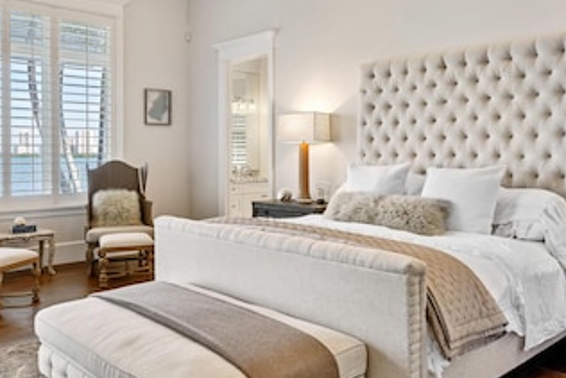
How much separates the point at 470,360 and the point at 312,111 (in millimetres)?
3204

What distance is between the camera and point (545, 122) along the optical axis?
3.81 meters

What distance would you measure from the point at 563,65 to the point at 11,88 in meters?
4.94

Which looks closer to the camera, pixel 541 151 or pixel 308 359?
pixel 308 359

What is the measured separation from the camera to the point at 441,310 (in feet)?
7.53

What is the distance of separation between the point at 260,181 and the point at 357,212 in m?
3.42

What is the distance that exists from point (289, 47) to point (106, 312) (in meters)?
3.82

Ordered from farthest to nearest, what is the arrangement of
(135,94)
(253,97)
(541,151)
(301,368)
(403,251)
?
(253,97), (135,94), (541,151), (403,251), (301,368)

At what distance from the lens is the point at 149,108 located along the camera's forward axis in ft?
21.6

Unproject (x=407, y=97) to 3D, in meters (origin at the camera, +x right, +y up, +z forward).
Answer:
(1.03, 0.76, 4.60)

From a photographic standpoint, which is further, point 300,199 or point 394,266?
point 300,199

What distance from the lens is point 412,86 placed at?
457 centimetres

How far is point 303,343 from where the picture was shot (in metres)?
2.14

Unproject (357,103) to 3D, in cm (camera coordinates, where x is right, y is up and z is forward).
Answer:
(68, 80, 508)

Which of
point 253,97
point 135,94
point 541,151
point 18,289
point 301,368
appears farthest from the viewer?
point 253,97

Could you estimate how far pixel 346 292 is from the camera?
238 centimetres

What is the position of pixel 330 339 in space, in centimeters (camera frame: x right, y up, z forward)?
(19, -60, 226)

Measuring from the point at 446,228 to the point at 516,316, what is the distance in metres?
0.88

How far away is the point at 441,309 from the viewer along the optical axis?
2299 mm

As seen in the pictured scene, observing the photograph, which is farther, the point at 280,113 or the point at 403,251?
the point at 280,113

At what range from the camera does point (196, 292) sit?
2.83 metres

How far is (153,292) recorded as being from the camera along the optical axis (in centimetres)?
283

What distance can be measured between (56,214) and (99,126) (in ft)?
3.52
